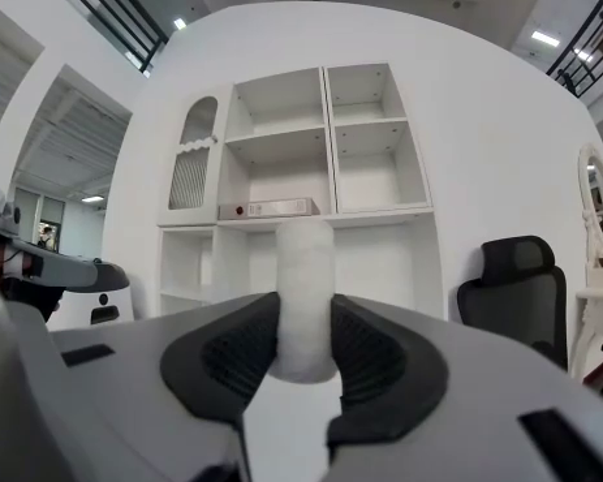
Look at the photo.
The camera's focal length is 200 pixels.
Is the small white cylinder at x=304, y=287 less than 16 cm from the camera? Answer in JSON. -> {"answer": true}
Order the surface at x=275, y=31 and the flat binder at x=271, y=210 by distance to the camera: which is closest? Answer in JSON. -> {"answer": "flat binder at x=271, y=210"}
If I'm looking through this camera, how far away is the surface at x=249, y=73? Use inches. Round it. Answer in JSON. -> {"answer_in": 38}
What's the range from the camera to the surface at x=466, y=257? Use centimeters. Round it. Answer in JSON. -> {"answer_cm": 68}
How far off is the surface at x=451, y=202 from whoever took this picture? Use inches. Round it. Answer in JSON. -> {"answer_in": 28}
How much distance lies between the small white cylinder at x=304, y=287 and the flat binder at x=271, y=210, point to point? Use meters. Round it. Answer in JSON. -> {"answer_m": 0.52}
